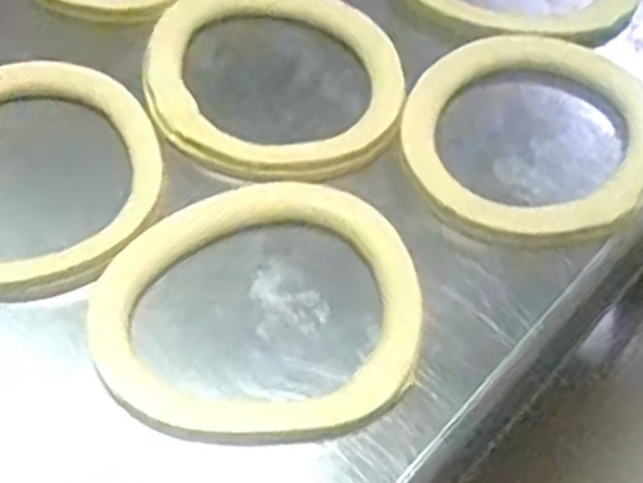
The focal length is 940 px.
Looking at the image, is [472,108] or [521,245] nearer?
[521,245]

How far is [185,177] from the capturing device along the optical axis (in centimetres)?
59.0

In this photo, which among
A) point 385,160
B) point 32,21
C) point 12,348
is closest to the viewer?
point 12,348

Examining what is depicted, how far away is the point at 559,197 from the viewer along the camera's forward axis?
59.5 cm

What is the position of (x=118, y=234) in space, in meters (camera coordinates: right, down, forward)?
(-0.117, -0.004, 0.545)

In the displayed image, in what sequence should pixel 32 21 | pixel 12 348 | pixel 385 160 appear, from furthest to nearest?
pixel 32 21 > pixel 385 160 > pixel 12 348

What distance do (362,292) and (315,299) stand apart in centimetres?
2.7

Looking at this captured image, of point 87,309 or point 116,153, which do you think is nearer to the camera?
point 87,309

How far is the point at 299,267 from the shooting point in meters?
0.544

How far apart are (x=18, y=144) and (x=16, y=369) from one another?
0.500ft

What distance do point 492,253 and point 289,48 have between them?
0.709 ft

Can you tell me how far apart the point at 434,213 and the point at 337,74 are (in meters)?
0.130

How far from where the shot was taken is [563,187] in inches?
23.50

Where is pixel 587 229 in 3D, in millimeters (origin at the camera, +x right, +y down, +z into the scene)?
(160, -7, 563)

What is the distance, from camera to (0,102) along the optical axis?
1.979 ft

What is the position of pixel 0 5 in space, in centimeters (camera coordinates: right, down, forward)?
(-23.5, -17.3, 69.5)

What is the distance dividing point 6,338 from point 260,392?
0.476 feet

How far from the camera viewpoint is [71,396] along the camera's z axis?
48.8 centimetres

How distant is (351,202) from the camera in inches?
21.63

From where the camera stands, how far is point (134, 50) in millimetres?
648

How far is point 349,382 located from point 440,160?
16.3 cm

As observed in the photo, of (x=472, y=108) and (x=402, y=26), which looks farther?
(x=402, y=26)

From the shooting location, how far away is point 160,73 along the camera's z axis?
0.616 meters
